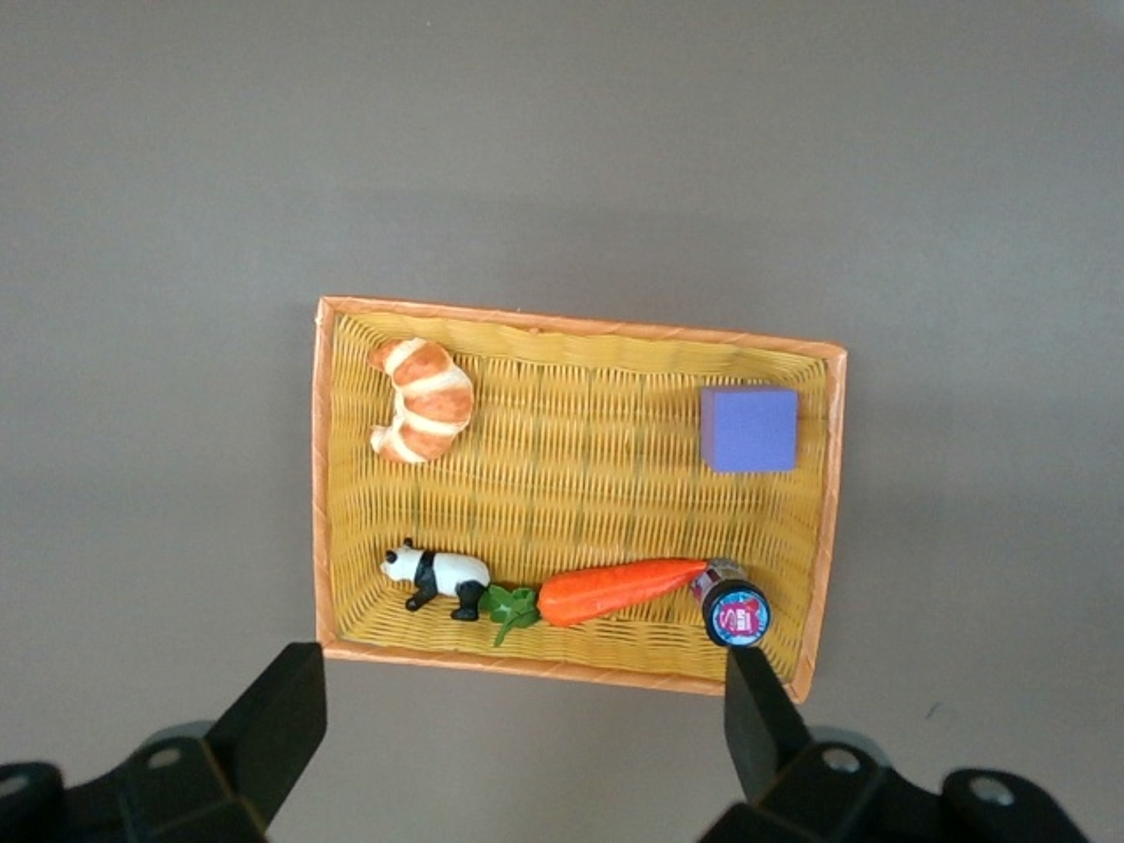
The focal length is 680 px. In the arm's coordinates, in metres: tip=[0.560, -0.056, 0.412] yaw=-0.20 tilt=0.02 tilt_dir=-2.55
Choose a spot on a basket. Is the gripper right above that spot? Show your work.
Basket: at (575, 469)
Spot straight below the gripper: (563, 452)
Error right in the picture: about 0.009 m
Error up in the picture: about -0.015 m
Picture right, in the arm's axes = (cos(yaw), sin(yaw)) = (cos(-0.20), sin(-0.20)) = (0.980, -0.199)
Picture up, in the arm's axes = (-sin(yaw), cos(yaw)) = (0.199, 0.980)
Move = error right * picture right + error up * picture up = 0.009 * (0.980, -0.199) + (-0.015) * (0.199, 0.980) = (0.006, -0.016) m
Target = tip + move = (0.560, -0.056) + (0.006, -0.016) = (0.566, -0.072) m
Length of the move = sqrt(0.006^2 + (-0.016)^2) = 0.017 m
Lined up (within 0.02 m)? 0.017 < 0.02, so yes
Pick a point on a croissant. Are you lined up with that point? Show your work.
Croissant: at (431, 385)
Spot straight below the gripper: (563, 452)
Error right in the picture: about -0.099 m
Error up in the picture: about 0.060 m
Picture right, in the arm's axes = (cos(yaw), sin(yaw)) = (cos(-0.20), sin(-0.20)) = (0.980, -0.199)
Picture up, in the arm's axes = (-sin(yaw), cos(yaw)) = (0.199, 0.980)
Move = error right * picture right + error up * picture up = -0.099 * (0.980, -0.199) + 0.060 * (0.199, 0.980) = (-0.085, 0.079) m
Target = tip + move = (0.560, -0.056) + (-0.085, 0.079) = (0.475, 0.023) m
Length of the move = sqrt((-0.085)^2 + 0.079^2) = 0.116 m
Lined up (within 0.02 m)? 0.116 >= 0.02, so no
